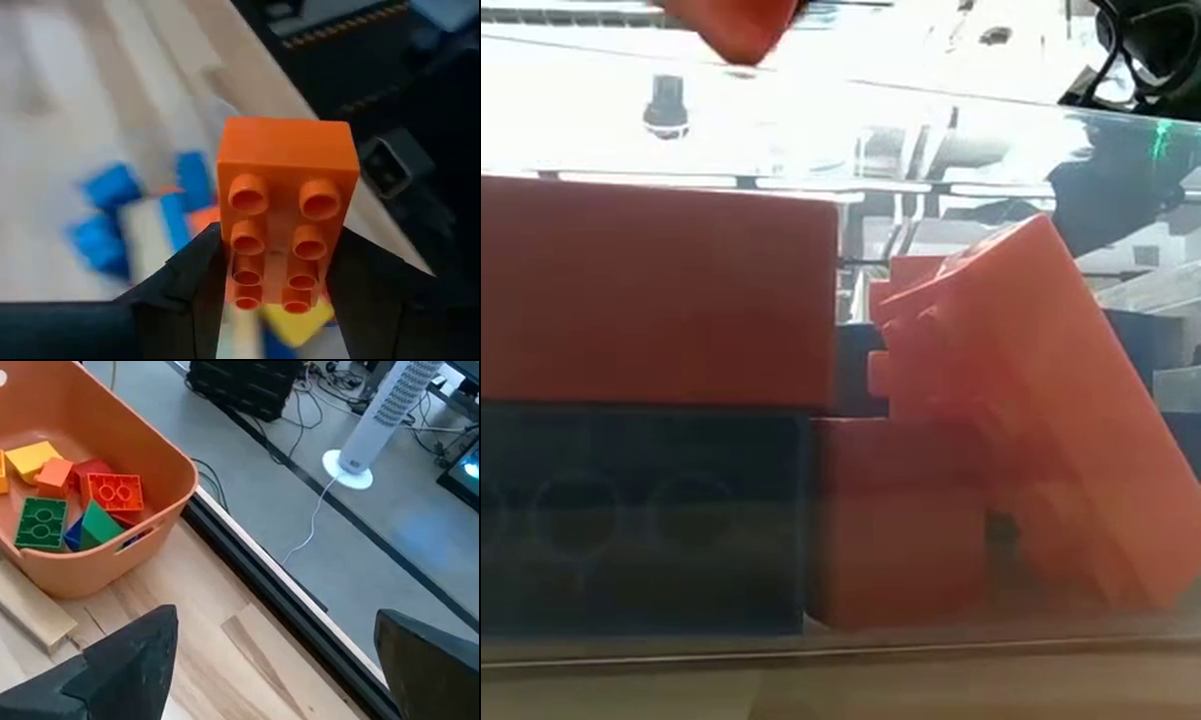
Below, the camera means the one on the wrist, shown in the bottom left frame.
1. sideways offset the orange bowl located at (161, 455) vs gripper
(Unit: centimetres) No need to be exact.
It's 8 centimeters to the left.
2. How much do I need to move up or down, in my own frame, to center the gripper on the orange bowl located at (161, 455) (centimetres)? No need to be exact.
Roughly 2 centimeters up.
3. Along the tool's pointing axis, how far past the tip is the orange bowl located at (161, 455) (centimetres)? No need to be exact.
Something like 24 centimeters.
